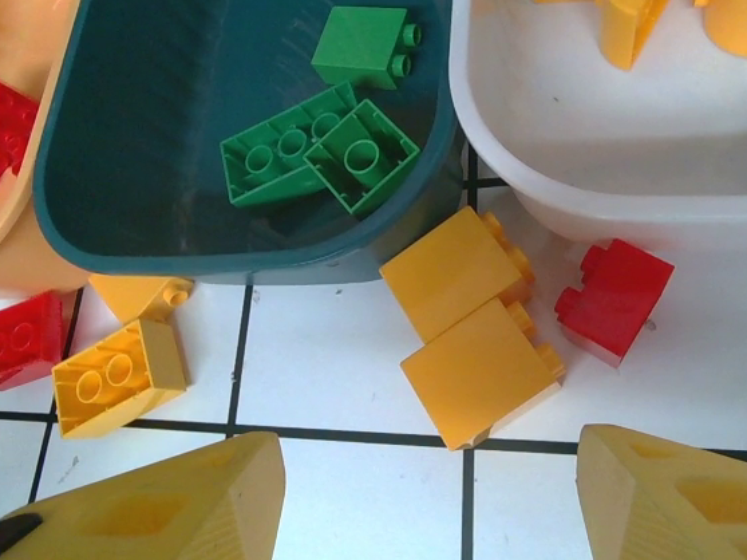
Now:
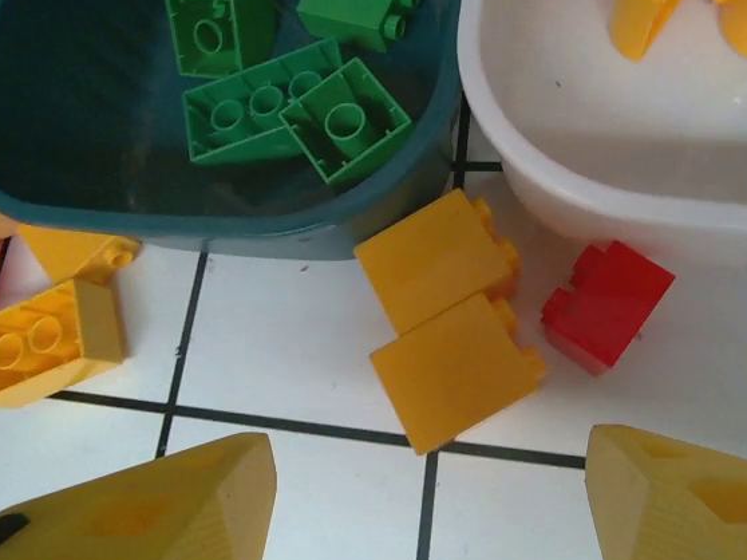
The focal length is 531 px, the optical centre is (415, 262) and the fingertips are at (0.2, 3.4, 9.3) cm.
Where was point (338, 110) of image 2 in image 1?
[354, 147]
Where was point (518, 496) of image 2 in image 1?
[553, 486]
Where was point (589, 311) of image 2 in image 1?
[597, 307]
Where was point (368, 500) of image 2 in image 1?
[414, 498]
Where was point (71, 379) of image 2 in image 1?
[144, 408]
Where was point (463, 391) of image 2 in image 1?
[487, 389]
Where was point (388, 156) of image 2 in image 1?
[400, 182]
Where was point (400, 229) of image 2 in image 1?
[419, 247]
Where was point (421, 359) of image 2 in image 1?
[446, 363]
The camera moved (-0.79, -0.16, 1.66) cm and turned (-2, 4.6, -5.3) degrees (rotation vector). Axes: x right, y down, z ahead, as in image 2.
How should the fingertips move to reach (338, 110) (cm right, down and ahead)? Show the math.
Same point in image 1: (354, 147)
Lens distortion: small
Without the rotation = (354, 147) rotated by (2, -4.6, 5.3) degrees = (322, 119)
Disparity in x = 322 - 338 = -16 px
Pixels from centre = 322 - 415 = -93 px
Depth = (focal length * move right - pixels from centre * move ahead) / disparity = (531 * (-0.79) - (-93) * 1.66) / (-16) = (-419.49 - (-154.38)) / (-16) = -265.11 / (-16) = 16.6 cm
Right of the camera = (x - centre x) * depth / focal length = (338 - 415) * 16.6 / 531 = -2.4 cm
Down from the camera = (y - centre y) * depth / focal length = (110 - 262) * 16.6 / 531 = -4.8 cm
From the fingertips = (right, down, depth) - fingertips = (-2.4, -4.8, 16.6) - (0.2, 3.4, 9.3) = (-2.6, -8.2, 7.3) cm
Is that point where the fingertips would close? no
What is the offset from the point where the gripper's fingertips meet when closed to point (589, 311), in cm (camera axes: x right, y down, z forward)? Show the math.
Same point in image 1: (597, 307)
Lens distortion: small
Without the rotation = (597, 307) rotated by (2, -4.6, 5.3) degrees = (546, 302)
Disparity in x = 546 - 589 = -43 px
Pixels from centre = 546 - 415 = 131 px
Depth = (focal length * move right - pixels from centre * move ahead) / disparity = (531 * (-0.79) - 131 * 1.66) / (-43) = (-419.49 - 217.46) / (-43) = -636.95 / (-43) = 14.8 cm
Right of the camera = (x - centre x) * depth / focal length = (589 - 415) * 14.8 / 531 = 4.8 cm
Down from the camera = (y - centre y) * depth / focal length = (311 - 262) * 14.8 / 531 = 1.4 cm
From the fingertips = (right, down, depth) - fingertips = (4.8, 1.4, 14.8) - (0.2, 3.4, 9.3) = (4.6, -2.0, 5.5) cm
Is that point where the fingertips would close? no
